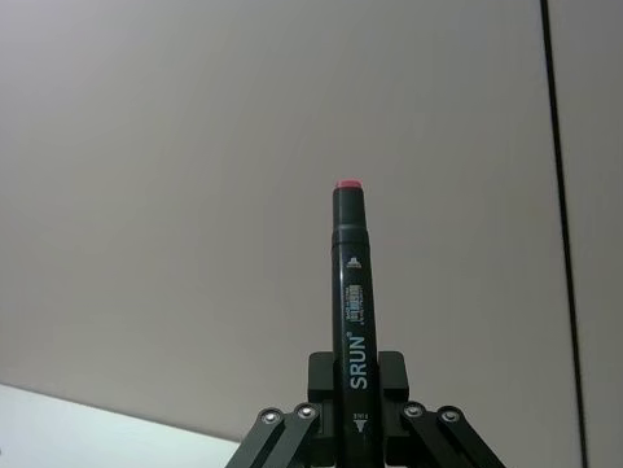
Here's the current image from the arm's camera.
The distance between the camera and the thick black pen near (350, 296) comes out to 0.17m.
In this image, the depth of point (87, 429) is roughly 0.63m.
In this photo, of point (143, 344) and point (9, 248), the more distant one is point (9, 248).
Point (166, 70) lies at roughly 0.49m from the camera.
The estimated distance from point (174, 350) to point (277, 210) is 0.24m.
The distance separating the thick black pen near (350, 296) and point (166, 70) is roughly 0.40m.
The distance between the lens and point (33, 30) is 0.60m.
